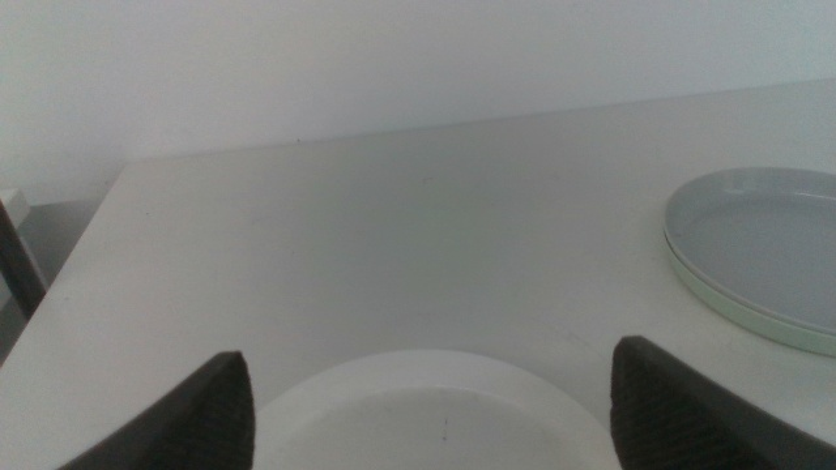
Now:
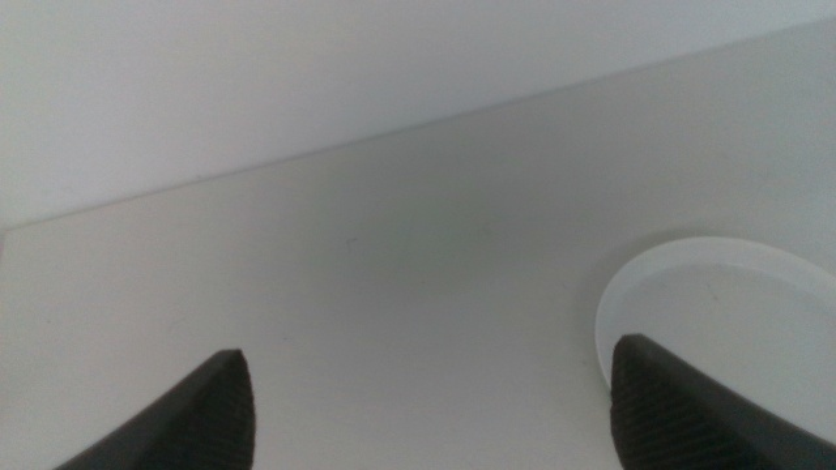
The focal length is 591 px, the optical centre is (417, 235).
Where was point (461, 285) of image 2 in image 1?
[526, 205]
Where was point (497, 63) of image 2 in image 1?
[566, 58]
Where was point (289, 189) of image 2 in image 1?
[372, 149]
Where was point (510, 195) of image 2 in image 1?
[575, 156]
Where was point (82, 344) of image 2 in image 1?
[176, 226]
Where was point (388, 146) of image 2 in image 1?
[464, 128]
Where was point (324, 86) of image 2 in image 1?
[413, 60]
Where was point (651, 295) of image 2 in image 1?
[716, 214]
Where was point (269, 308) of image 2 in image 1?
[345, 212]
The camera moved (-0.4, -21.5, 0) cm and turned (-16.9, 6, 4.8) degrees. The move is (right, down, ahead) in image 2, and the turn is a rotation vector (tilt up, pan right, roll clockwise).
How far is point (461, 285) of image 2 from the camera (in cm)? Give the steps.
Match in image 1: (526, 205)
Lens distortion: small
Corrected for the turn = (526, 205) rotated by (16.9, -6, -4.8) degrees = (457, 17)
Shift in y = 17 - 285 = -268 px
Pixels from centre = 17 - 235 = -218 px
Depth = (focal length * move down - pixels from centre * move ahead) / shift = (591 * (-21.5) - (-218) * 0) / (-268) = (-12706.5 - 0) / (-268) = -12706.5 / (-268) = 47.4 cm
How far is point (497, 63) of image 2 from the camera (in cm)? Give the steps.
Match in image 1: (566, 58)
Lens distortion: small
Corrected for the turn = (566, 58) rotated by (16.9, -6, -4.8) degrees = (493, -162)
Shift in y = -162 - 63 = -225 px
Pixels from centre = -162 - 235 = -397 px
Depth = (focal length * move down - pixels from centre * move ahead) / shift = (591 * (-21.5) - (-397) * 0) / (-225) = (-12706.5 - 0) / (-225) = -12706.5 / (-225) = 56.5 cm
